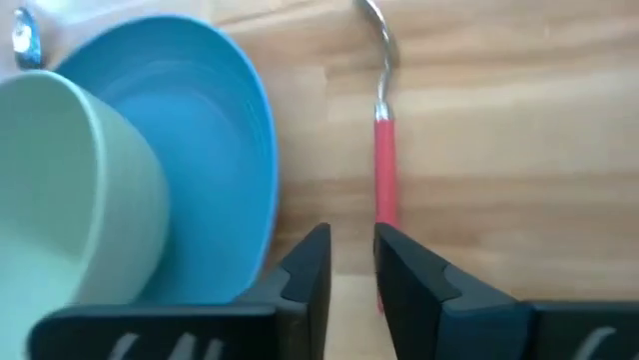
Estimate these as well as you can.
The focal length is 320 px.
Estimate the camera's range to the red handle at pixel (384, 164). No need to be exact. Approximately 7 inches
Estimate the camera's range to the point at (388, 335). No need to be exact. Approximately 6 inches
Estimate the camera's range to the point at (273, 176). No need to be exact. Approximately 6 inches
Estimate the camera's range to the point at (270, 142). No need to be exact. Approximately 7 inches
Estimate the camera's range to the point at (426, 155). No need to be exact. Approximately 7 inches
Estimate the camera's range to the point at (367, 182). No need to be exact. Approximately 7 inches
